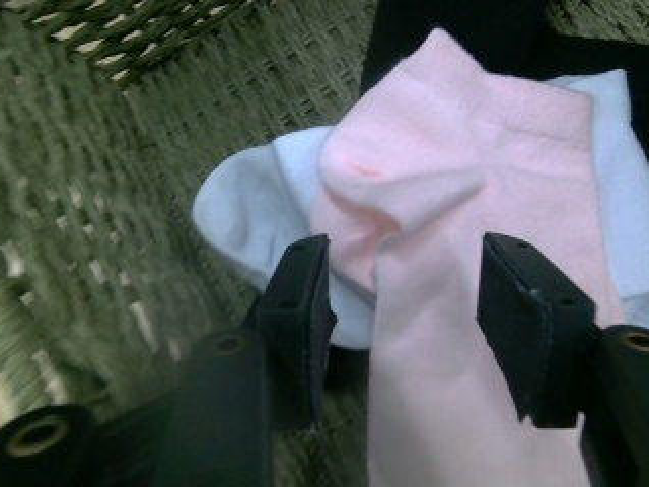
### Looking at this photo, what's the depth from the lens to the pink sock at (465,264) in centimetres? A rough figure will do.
14 centimetres.

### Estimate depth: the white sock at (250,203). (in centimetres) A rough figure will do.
18 centimetres.

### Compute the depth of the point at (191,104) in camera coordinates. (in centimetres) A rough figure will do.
21 centimetres.

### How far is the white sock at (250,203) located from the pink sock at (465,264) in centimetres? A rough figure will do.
9 centimetres.

